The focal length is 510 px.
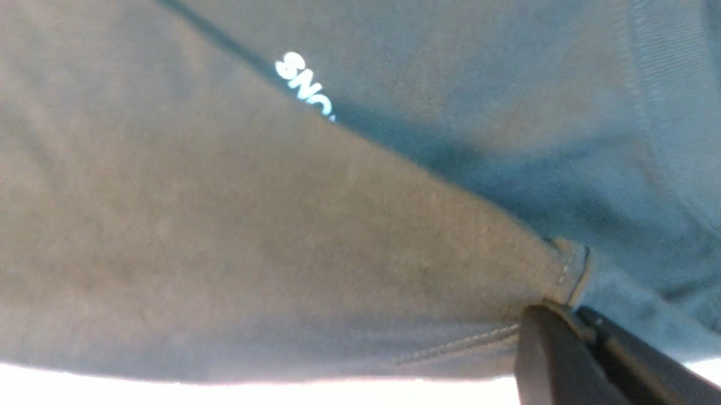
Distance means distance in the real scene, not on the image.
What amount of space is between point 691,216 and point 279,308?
0.460 ft

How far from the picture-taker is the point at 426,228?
6.59 inches

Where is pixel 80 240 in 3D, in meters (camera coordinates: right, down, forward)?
(-0.108, 0.011, 0.190)

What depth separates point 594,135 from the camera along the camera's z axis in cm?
16.3

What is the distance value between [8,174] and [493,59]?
17.9 cm

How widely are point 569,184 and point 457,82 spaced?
0.050 metres

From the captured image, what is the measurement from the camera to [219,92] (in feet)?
0.583

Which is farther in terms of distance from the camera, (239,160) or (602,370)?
(239,160)

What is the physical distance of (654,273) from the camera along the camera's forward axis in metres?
0.170

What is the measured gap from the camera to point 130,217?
7.39 inches

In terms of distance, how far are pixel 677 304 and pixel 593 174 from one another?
5.2cm

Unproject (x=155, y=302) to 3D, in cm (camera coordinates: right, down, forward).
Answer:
(-7.9, 3.3, 18.8)

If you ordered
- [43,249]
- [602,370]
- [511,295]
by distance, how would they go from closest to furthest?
[602,370], [511,295], [43,249]

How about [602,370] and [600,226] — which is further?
[600,226]

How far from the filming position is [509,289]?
0.499ft

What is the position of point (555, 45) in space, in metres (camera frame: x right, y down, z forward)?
(0.059, -0.053, 0.163)

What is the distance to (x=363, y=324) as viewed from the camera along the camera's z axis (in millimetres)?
175

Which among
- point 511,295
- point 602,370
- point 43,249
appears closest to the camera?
point 602,370

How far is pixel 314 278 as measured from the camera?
17.8cm

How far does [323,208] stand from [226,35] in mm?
67

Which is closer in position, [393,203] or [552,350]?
[552,350]

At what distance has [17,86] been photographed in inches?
7.31

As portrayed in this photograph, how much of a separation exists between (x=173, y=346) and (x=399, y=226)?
96mm
